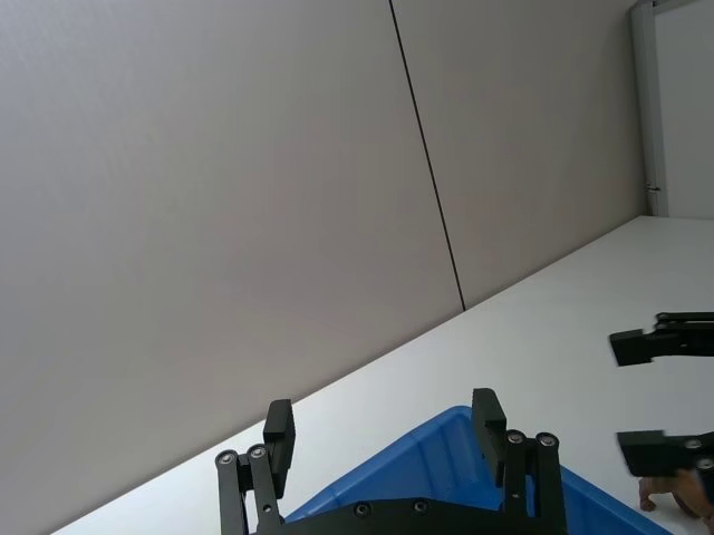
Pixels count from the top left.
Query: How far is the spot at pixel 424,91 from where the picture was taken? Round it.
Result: 58 cm
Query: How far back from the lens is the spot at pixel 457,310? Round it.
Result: 66 cm
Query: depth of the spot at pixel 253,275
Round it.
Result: 51 cm
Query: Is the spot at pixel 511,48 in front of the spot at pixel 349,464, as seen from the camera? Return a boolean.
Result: false
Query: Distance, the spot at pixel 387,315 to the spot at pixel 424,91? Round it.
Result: 30 cm
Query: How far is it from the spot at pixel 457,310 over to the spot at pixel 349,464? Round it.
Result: 31 cm
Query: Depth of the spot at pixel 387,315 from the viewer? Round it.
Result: 60 cm
